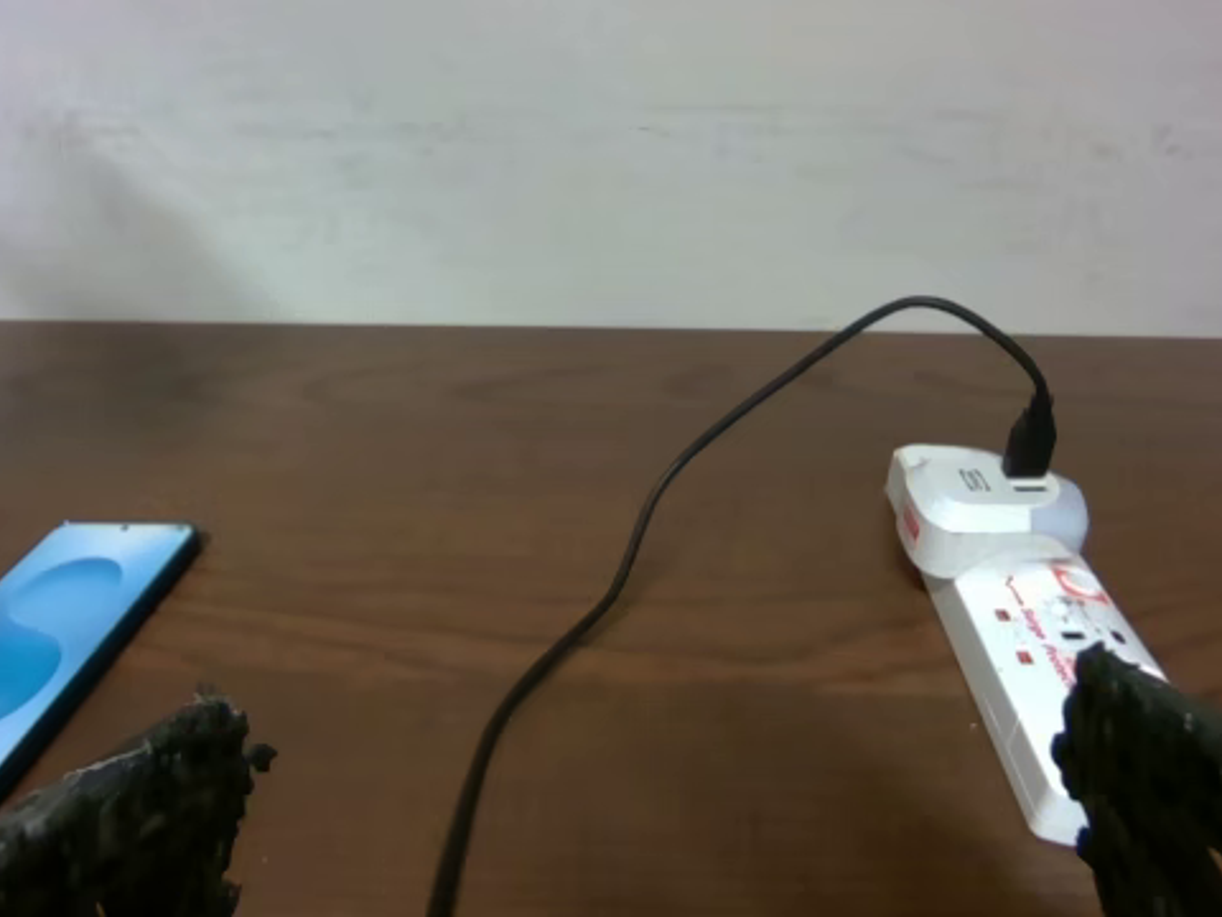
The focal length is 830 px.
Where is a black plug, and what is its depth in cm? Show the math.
Pixel: (1027, 457)
Edge pixels: (1023, 476), (1044, 389)
Apparent span = √((1044 − 1023)² + (476 − 389)²) = 89 px
Actual span ≈ 3.6 cm
Depth = focal length × actual span ÷ apparent span = 830 × 3.6 ÷ 89 = 33.6 cm
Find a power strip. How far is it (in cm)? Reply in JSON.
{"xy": [994, 531], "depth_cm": 32.1}
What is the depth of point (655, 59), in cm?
52.1
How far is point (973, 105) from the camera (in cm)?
52.3
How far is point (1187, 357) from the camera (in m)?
0.574
